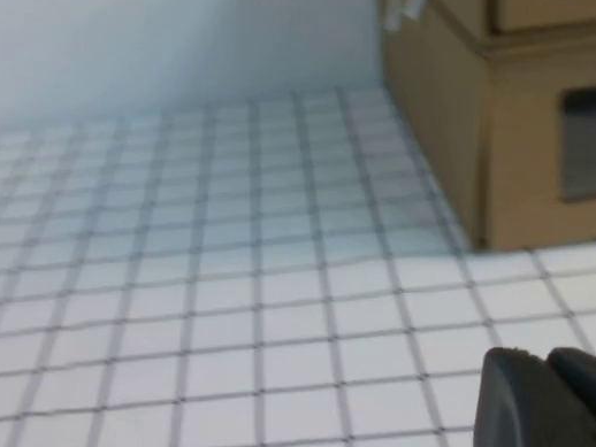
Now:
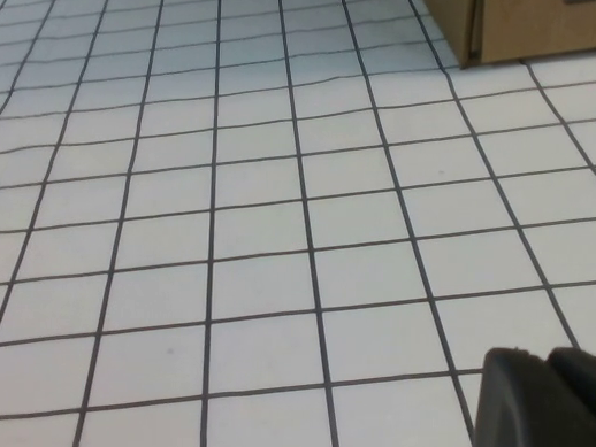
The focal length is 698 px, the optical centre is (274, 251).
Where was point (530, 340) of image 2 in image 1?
out of view
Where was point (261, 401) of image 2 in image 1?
out of view
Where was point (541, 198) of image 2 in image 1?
hidden
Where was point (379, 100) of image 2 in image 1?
[401, 283]
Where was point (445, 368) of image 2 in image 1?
out of view
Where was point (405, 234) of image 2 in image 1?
[427, 423]
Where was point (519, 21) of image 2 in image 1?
[523, 217]
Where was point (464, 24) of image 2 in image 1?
[474, 218]
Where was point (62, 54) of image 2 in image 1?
[122, 227]
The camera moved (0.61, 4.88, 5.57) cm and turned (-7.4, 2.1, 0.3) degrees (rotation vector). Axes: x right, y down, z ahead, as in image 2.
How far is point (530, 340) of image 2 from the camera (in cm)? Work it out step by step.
Same point in image 1: out of view, so can't triangulate
Estimated depth ≈ 26.8 cm
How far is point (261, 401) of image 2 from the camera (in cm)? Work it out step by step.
Same point in image 1: out of view, so can't triangulate
Estimated depth ≈ 26.0 cm
